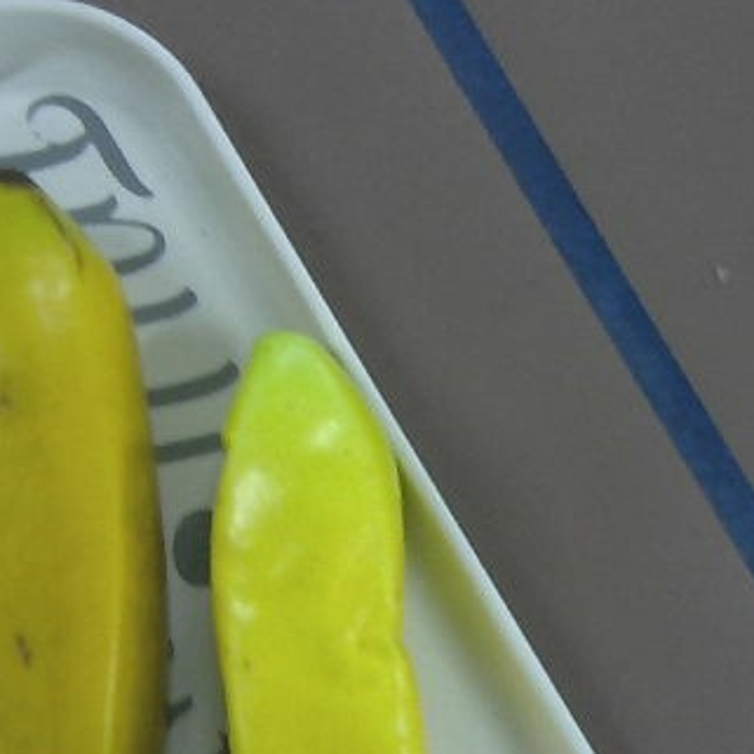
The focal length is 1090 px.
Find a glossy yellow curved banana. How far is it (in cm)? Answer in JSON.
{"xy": [320, 691], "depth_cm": 17.6}
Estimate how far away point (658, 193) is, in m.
0.230
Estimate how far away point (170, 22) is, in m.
0.216
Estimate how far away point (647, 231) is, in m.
0.228
